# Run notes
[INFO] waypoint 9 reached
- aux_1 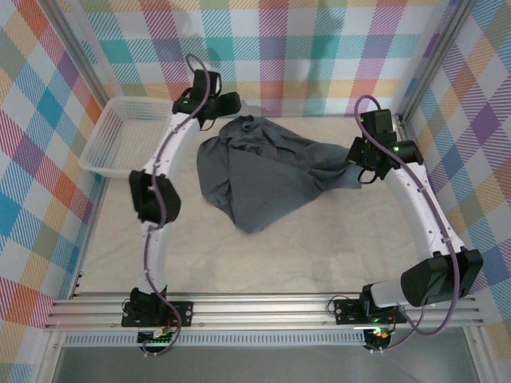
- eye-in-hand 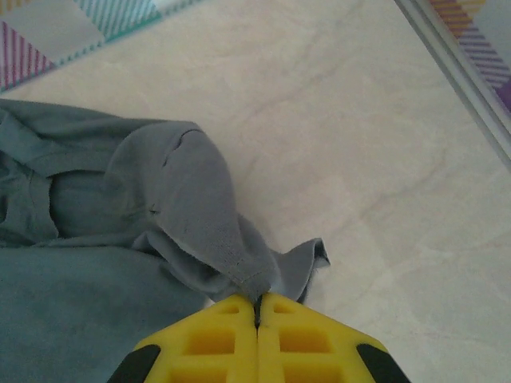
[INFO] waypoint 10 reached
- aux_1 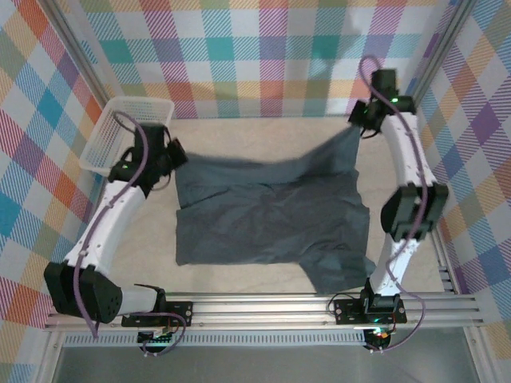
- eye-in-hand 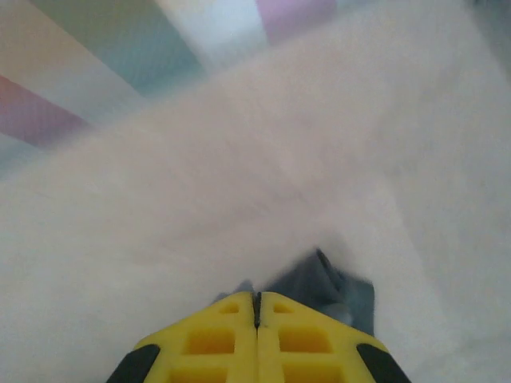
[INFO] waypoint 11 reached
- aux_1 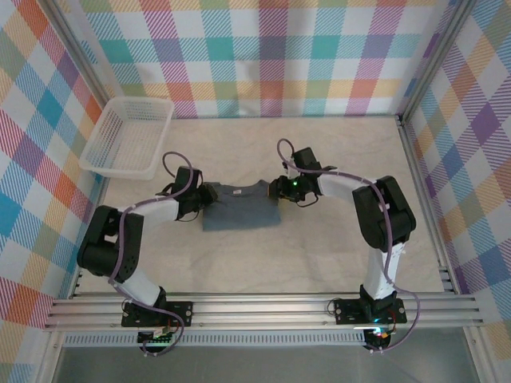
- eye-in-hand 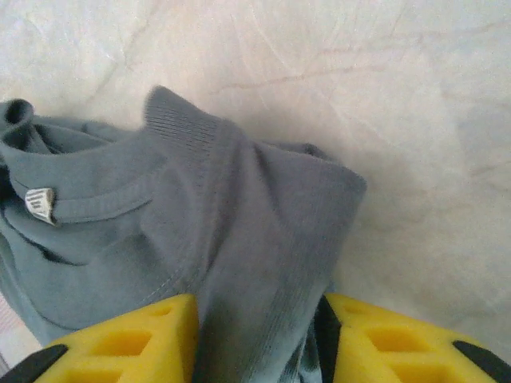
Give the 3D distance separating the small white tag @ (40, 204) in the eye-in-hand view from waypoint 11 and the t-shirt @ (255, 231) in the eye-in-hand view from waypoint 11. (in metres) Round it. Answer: 0.12
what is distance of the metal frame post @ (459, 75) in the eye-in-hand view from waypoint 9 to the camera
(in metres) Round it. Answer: 0.37
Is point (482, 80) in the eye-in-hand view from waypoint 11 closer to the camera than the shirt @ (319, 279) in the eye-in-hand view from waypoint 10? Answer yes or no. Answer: Yes.
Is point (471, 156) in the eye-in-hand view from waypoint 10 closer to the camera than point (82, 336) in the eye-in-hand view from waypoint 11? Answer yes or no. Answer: No.
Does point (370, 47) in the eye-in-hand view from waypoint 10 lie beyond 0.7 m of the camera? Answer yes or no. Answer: No.
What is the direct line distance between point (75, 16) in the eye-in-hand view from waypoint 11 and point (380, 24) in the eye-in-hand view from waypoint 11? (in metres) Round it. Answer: 0.19
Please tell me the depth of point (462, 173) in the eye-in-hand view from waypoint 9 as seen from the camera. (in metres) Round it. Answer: 0.33
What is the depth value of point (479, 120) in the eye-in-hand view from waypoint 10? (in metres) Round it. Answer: 0.30
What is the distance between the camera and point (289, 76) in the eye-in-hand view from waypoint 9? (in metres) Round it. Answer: 0.39
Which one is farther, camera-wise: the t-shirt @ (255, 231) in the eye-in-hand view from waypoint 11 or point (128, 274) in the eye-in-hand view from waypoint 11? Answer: point (128, 274) in the eye-in-hand view from waypoint 11
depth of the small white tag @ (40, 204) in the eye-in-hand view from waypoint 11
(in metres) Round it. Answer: 0.15
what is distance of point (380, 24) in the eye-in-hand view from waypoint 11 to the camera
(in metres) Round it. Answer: 0.09
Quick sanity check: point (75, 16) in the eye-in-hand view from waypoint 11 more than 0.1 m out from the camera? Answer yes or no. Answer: Yes.
